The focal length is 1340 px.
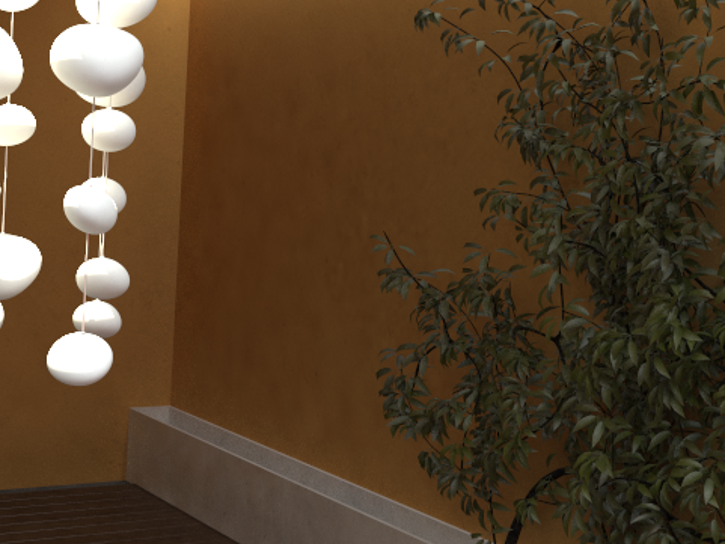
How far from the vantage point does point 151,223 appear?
7.22 metres

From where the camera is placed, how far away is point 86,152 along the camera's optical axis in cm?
696

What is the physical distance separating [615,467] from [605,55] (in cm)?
139

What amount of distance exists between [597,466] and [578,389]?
0.30 metres

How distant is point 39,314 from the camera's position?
6.90 metres

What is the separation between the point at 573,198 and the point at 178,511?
291 cm

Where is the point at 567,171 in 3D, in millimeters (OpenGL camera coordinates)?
(717, 359, -4817)

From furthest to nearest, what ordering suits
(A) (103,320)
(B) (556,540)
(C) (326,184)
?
1. (C) (326,184)
2. (B) (556,540)
3. (A) (103,320)

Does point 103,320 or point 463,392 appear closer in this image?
point 103,320

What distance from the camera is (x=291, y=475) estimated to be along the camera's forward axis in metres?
6.30

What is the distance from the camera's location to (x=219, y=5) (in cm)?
694

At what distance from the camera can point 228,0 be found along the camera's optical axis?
6.86 m

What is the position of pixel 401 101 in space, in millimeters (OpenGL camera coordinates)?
(162, 714, -5621)

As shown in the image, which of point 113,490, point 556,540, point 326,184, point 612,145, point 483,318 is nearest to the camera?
point 612,145

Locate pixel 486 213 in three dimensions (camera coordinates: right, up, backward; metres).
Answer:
(0.47, 0.23, -5.18)

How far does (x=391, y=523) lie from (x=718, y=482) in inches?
82.6

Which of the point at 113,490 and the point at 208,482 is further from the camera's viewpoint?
the point at 113,490

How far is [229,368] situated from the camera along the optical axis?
6.83m

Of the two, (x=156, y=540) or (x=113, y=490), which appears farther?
(x=113, y=490)

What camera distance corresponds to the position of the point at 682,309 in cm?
409

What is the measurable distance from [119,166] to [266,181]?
0.99m

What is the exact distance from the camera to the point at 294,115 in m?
6.32

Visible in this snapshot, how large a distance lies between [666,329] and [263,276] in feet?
10.00
